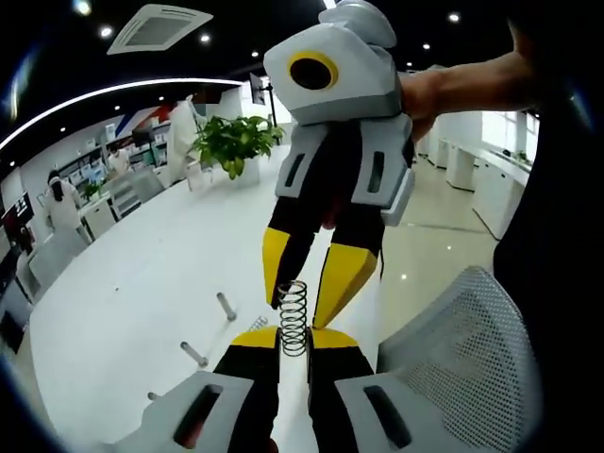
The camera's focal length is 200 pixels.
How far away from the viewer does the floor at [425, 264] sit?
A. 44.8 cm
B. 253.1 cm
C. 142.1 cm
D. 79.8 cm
C. 142.1 cm
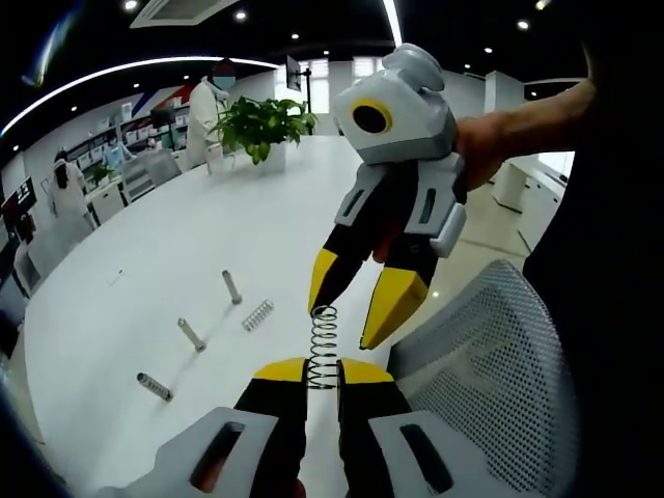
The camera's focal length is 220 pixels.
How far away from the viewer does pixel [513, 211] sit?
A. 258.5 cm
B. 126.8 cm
A. 258.5 cm
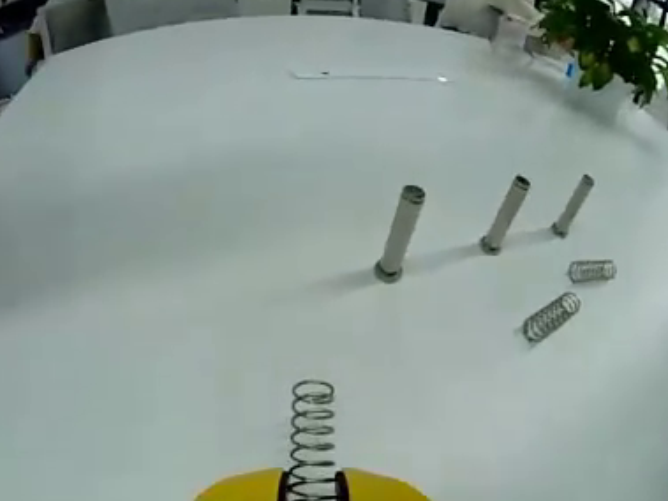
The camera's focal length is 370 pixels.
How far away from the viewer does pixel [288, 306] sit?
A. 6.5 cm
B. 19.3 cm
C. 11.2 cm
B. 19.3 cm
